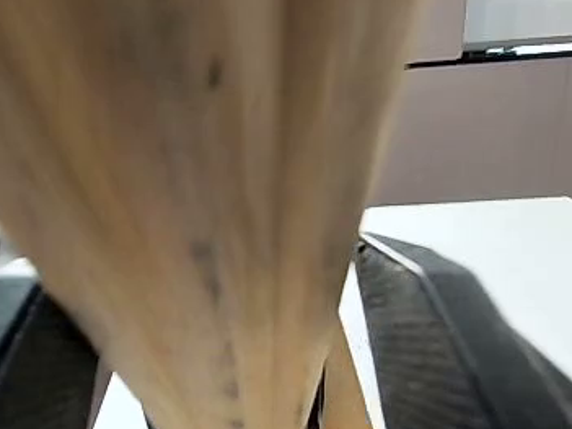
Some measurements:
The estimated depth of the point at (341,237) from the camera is 6.4 cm.
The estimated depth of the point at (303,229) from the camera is 6.1 cm.
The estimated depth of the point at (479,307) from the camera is 6.6 cm.
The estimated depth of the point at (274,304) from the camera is 6.9 cm.
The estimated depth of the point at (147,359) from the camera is 7.7 cm.
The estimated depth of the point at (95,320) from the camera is 7.0 cm.
